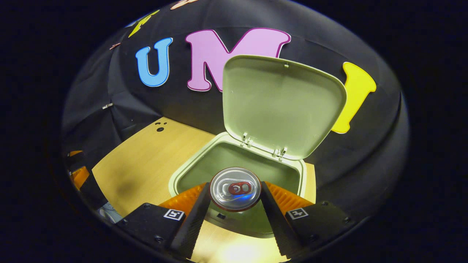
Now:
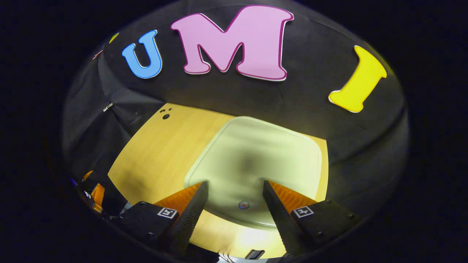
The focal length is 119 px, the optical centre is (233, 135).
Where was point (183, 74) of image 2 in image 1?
[185, 89]
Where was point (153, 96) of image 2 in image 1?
[152, 107]
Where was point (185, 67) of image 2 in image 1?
[188, 82]
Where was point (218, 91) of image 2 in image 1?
[214, 111]
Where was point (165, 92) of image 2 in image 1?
[164, 105]
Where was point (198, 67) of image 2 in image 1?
[200, 84]
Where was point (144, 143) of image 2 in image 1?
[134, 149]
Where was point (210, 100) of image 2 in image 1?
[205, 119]
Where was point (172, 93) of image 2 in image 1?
[170, 107]
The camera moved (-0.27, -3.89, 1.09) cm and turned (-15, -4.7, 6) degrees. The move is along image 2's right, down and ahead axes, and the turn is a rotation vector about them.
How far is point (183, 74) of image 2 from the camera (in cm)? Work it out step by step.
Same point in image 1: (185, 89)
Lens distortion: too large to triangulate
Estimated depth ≈ 39.6 cm
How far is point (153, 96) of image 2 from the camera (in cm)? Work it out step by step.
Same point in image 1: (152, 107)
Lens distortion: too large to triangulate
Estimated depth ≈ 69.2 cm
